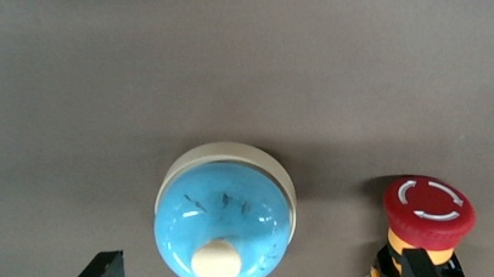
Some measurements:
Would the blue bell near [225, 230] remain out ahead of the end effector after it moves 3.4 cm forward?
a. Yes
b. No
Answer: b.
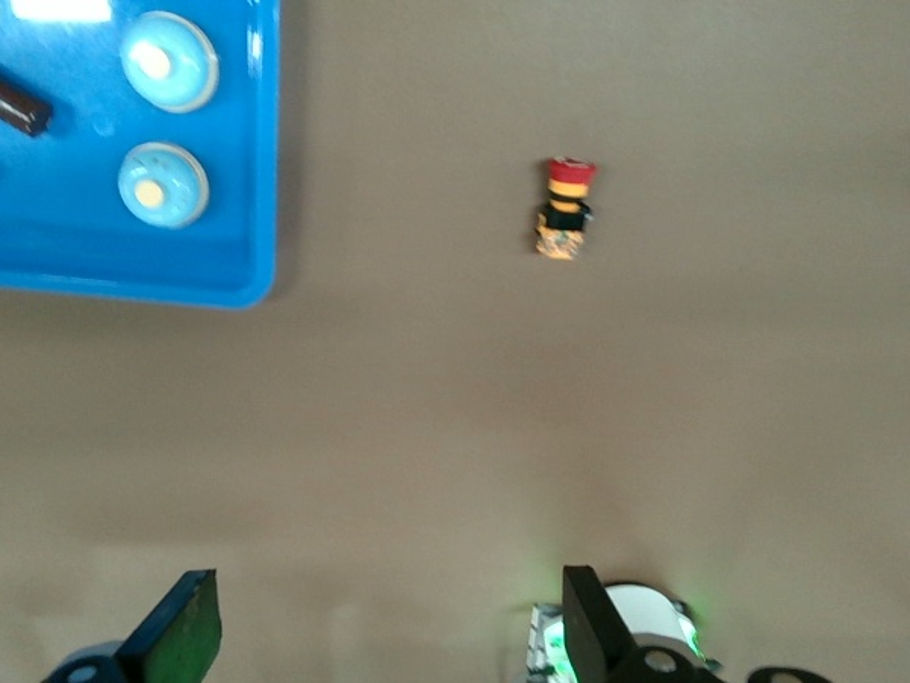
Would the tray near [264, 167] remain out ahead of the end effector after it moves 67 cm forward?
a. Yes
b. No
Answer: b.
